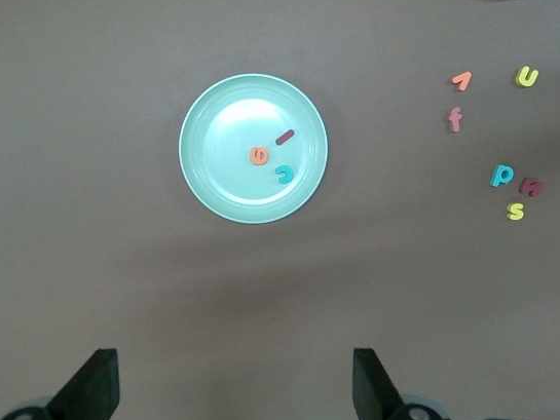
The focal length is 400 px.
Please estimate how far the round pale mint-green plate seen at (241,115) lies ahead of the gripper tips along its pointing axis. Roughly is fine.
15 in
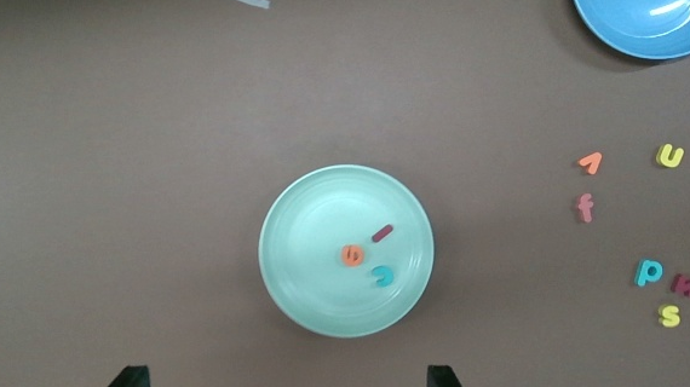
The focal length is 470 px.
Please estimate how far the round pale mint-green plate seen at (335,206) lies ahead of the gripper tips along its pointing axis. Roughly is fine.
15 in
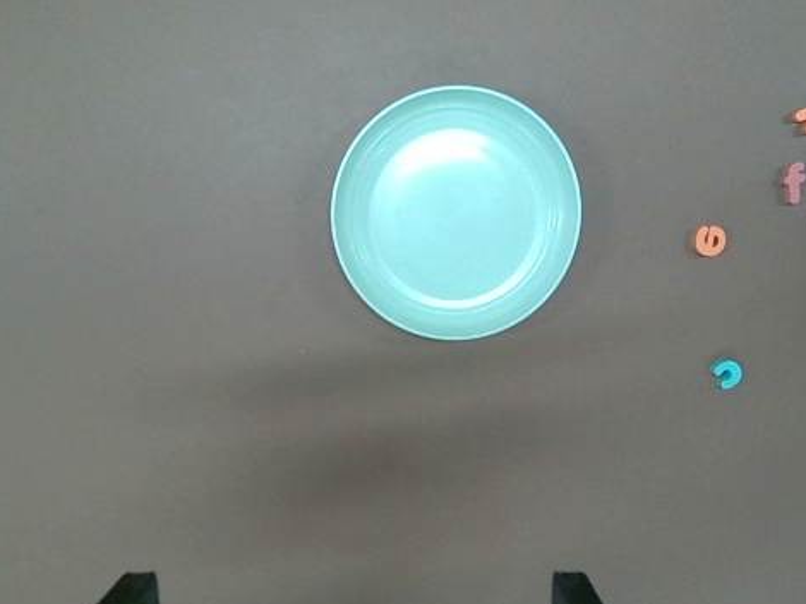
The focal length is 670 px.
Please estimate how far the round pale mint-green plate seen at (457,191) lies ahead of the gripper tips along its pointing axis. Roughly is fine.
15 in
